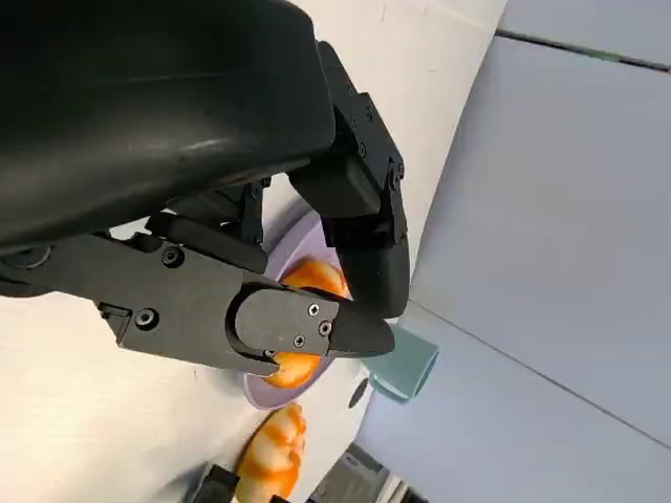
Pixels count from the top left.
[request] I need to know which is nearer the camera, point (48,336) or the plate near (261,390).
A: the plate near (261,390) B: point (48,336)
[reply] B: point (48,336)
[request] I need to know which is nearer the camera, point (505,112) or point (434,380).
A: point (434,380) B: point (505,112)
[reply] B: point (505,112)
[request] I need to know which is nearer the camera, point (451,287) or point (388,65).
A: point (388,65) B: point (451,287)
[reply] A: point (388,65)
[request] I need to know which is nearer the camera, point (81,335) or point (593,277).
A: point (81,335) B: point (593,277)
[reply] A: point (81,335)
